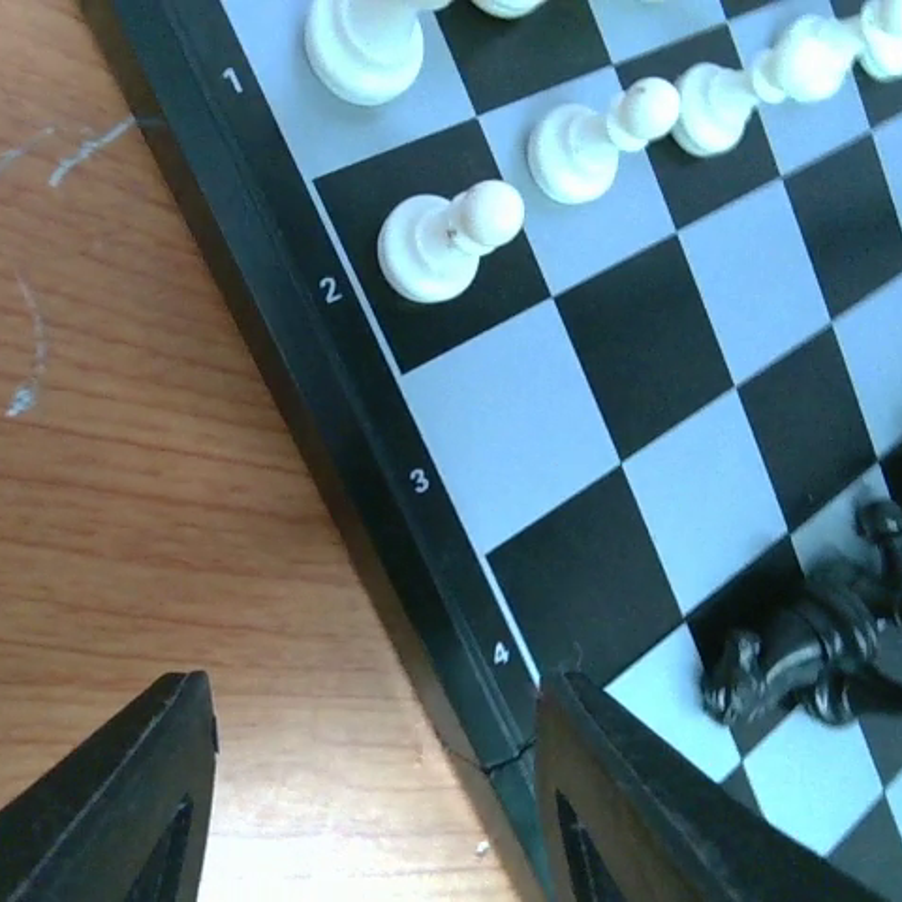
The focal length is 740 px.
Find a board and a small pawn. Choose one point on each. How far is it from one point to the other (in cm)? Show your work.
Board: at (585, 465), depth ~ 13.3 cm
Small pawn: at (435, 239), depth ~ 11.7 cm
Offset in the image plane ~ 4.6 cm
Depth offset = 13.3 - 11.7 = 1.6 cm
Distance = sqrt(offset in the image plane**2 + depth offset**2) = sqrt(4.6**2 + 1.6**2) = 4.9 cm
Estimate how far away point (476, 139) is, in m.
0.128
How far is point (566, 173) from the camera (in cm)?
13.1
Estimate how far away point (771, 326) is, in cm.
15.4
